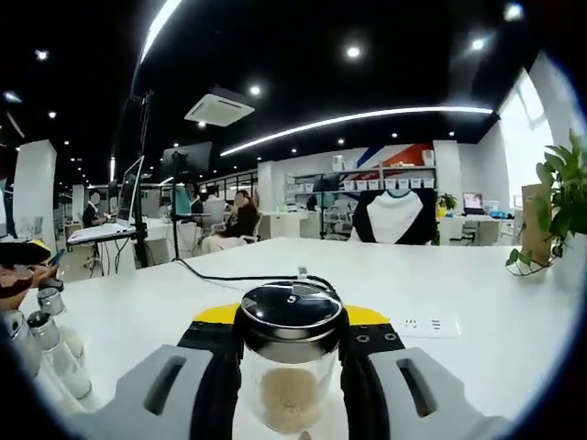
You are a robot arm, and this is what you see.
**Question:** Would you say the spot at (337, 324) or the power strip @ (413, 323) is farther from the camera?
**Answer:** The power strip @ (413, 323).

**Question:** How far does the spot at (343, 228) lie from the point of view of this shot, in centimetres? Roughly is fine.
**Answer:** Around 459 cm.

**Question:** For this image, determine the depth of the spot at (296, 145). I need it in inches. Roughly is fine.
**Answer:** Around 221 in.

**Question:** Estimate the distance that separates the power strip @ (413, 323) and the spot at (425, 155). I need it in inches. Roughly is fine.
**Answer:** Around 192 in.

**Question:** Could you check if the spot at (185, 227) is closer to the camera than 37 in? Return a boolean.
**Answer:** False

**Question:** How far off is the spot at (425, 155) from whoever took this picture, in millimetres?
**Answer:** Around 3650 mm.

